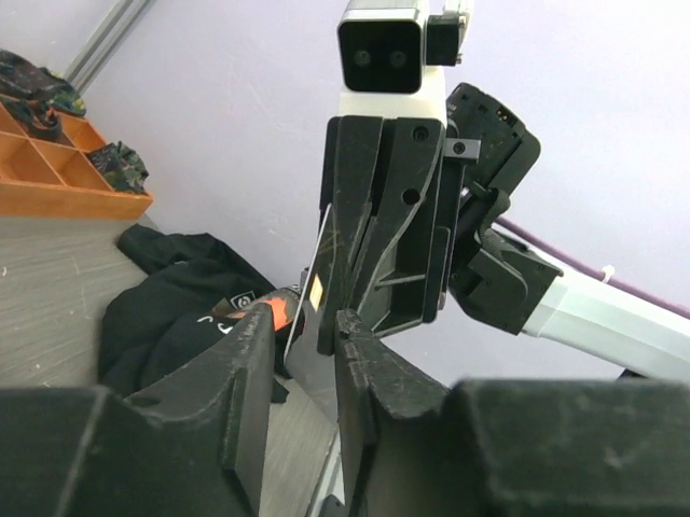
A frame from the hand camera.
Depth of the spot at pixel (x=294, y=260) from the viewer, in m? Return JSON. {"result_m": 0.757}
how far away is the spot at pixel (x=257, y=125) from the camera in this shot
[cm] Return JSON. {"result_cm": 73.4}
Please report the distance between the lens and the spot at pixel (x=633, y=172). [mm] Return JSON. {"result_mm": 667}
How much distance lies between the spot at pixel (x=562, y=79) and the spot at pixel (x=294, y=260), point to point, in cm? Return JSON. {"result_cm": 46.5}
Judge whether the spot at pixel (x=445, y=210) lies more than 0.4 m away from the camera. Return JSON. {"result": false}
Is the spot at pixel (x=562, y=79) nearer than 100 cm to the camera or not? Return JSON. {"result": true}
